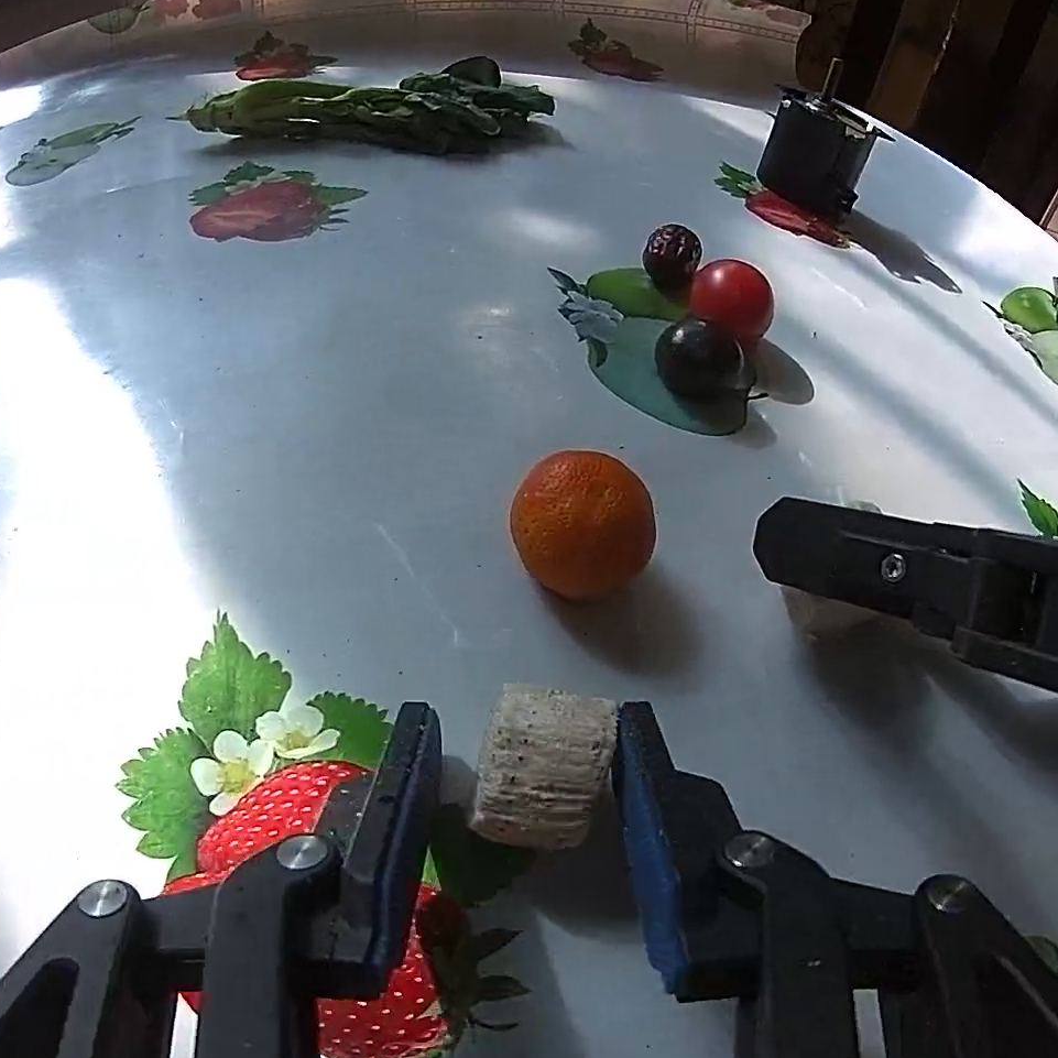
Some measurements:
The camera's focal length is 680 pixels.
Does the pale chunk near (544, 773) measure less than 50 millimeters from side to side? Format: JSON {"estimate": true}
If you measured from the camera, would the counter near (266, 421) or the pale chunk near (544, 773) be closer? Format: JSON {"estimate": "pale chunk"}
